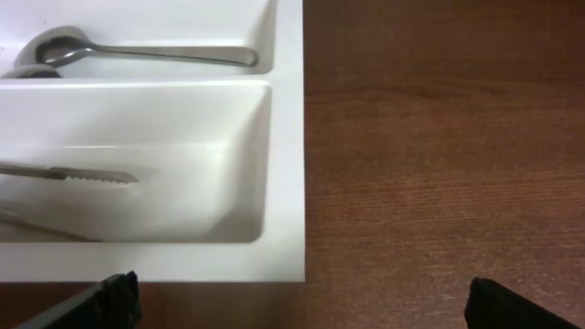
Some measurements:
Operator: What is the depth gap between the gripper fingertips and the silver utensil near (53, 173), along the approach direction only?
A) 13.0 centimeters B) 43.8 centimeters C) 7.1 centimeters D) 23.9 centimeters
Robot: A
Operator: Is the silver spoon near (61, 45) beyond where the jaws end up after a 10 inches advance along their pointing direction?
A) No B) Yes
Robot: A
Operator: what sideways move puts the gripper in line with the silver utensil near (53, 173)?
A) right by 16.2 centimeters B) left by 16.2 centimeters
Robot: B
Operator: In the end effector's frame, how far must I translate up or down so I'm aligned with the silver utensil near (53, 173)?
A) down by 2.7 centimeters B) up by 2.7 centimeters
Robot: A
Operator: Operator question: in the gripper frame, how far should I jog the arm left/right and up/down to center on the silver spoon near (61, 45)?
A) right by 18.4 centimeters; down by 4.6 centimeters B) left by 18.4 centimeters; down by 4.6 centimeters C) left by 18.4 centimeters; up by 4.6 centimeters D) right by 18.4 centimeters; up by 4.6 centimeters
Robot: C
